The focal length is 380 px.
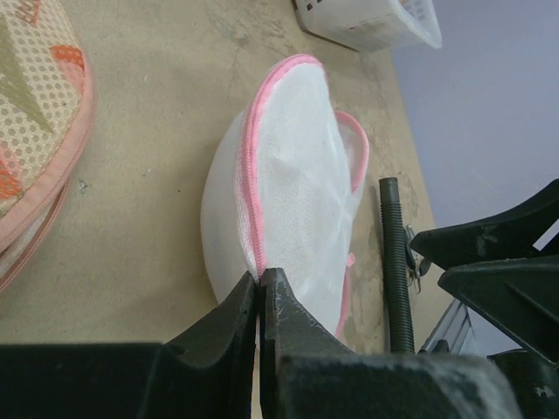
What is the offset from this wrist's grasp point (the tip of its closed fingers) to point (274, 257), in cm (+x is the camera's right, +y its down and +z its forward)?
(0.4, -0.7, 0.8)

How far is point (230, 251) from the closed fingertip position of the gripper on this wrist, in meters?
0.017

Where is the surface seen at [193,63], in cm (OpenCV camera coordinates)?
(-5.8, -9.9, 25.5)

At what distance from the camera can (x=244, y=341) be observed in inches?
3.15

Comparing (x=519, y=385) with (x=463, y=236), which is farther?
(x=519, y=385)

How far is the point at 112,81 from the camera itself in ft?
0.661

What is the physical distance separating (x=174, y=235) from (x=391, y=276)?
28.8 cm

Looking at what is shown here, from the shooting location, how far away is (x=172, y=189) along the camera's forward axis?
216 mm

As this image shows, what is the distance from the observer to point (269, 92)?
170mm

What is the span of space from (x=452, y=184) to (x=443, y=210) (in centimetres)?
5.1

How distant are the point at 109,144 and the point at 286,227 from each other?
10.2cm

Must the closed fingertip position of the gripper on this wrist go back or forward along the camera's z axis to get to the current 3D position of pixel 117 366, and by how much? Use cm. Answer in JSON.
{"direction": "back", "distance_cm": 11.5}

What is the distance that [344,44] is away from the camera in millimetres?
489

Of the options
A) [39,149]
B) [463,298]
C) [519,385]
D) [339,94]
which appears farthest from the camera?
[339,94]

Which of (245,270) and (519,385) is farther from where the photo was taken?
(519,385)

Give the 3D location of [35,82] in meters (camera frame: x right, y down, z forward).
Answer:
(-0.088, -0.046, 0.135)

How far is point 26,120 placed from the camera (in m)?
0.132

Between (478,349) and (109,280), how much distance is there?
0.730 meters

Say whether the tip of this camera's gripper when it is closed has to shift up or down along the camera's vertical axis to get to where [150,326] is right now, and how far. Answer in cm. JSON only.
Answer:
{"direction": "down", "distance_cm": 3.2}

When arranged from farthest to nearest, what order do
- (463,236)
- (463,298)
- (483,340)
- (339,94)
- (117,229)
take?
(483,340) > (339,94) > (463,236) > (463,298) > (117,229)

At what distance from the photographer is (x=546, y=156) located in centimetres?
60.1

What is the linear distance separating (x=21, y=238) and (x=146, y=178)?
0.080 metres

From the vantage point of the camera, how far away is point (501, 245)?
26.6cm

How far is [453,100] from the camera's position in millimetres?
668

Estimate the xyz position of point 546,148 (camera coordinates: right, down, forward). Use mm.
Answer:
(436, -99, 601)

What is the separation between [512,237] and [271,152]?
0.662ft
